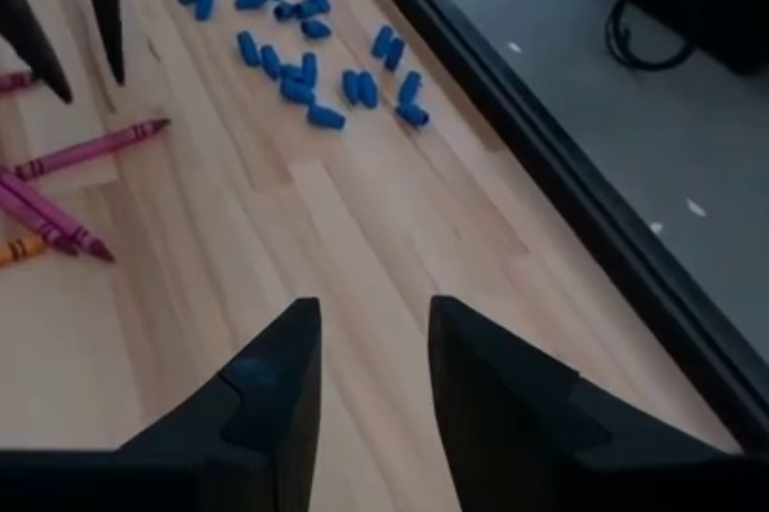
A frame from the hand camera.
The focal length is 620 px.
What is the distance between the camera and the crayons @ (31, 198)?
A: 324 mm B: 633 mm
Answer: A
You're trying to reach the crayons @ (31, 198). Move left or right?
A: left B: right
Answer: A
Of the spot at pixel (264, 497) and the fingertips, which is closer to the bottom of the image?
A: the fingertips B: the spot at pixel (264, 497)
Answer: B
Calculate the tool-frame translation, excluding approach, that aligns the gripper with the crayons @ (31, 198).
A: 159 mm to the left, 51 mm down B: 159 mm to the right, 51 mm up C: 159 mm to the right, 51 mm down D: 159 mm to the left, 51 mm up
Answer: A
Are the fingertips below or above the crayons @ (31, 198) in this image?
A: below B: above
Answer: A
